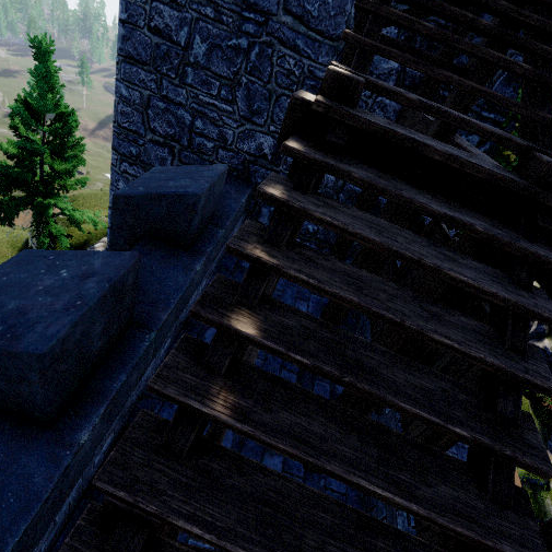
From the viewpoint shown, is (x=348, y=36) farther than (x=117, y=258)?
No

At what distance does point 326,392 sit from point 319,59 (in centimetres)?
594

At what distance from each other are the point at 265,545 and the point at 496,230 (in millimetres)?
2076

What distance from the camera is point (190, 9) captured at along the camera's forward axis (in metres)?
6.72

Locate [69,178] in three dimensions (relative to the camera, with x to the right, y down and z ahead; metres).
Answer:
(-9.86, -4.61, 16.54)

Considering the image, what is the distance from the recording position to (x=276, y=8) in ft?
21.0

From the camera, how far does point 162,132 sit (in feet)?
26.5

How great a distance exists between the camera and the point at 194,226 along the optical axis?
16.4 feet

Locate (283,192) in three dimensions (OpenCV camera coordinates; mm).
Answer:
(40, -465, 1990)

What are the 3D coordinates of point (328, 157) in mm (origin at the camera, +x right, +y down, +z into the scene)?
(319, -721, 2180)

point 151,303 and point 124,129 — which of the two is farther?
point 124,129

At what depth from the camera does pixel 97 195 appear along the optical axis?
2424cm

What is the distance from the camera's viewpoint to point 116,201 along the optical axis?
4958 mm

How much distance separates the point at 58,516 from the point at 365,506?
322 cm

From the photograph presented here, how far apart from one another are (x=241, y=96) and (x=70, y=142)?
11062 mm

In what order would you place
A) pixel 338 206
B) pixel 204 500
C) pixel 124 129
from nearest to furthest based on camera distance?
pixel 204 500 → pixel 338 206 → pixel 124 129

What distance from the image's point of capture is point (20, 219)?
4016cm

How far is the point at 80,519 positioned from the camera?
1.30m

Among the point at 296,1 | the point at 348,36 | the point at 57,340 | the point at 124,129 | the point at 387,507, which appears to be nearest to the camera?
the point at 57,340

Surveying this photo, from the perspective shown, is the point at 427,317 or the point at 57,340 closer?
the point at 427,317

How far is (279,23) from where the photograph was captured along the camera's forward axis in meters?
6.50

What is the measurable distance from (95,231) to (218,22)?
14747mm

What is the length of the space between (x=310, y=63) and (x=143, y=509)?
735cm
